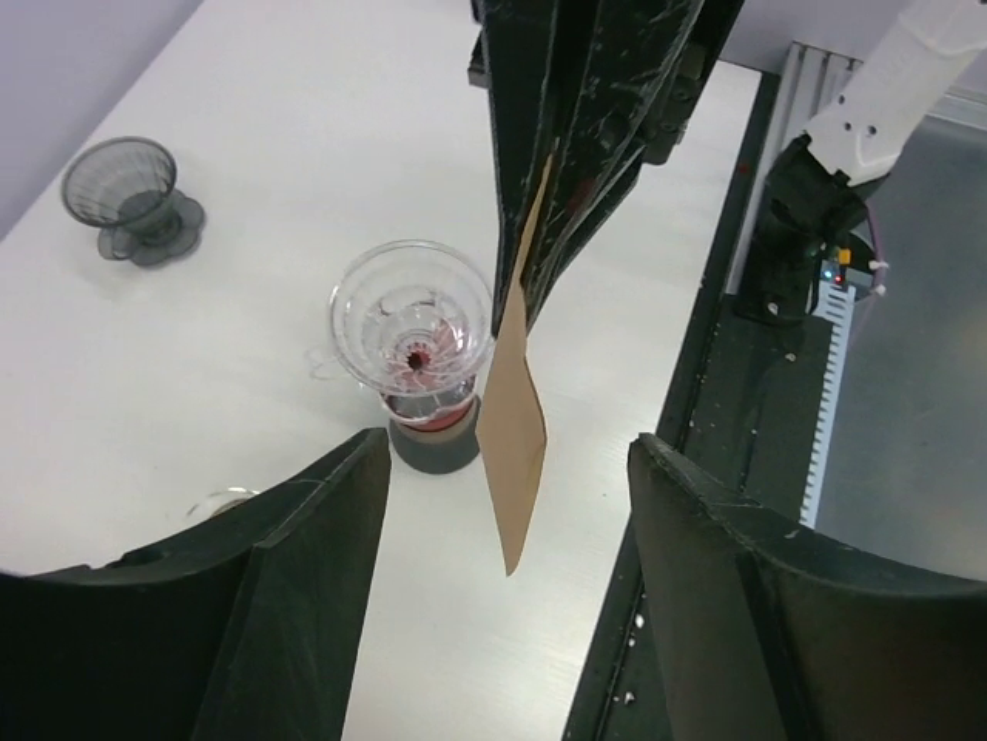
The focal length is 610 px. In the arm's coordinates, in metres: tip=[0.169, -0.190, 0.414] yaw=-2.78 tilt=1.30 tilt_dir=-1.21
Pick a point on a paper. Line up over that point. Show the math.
Paper: pixel (512, 433)
Spot straight below the gripper: (507, 498)
Error right in the image ~ 0.002 m
Error up in the image ~ 0.017 m
Image right, in the arm's axes = (cos(yaw), sin(yaw)) = (cos(-2.78), sin(-2.78)) = (-0.935, -0.354)
Image up, in the arm's axes = (-sin(yaw), cos(yaw)) = (0.354, -0.935)
Move = error right * image right + error up * image up = 0.002 * (-0.935, -0.354) + 0.017 * (0.354, -0.935) = (0.004, -0.017) m
Target = tip + move = (0.169, -0.190) + (0.004, -0.017) = (0.173, -0.207) m
Length of the move = sqrt(0.004**2 + (-0.017)**2) = 0.017 m
Lined up already (within 0.02 m)? 0.017 < 0.02, so yes
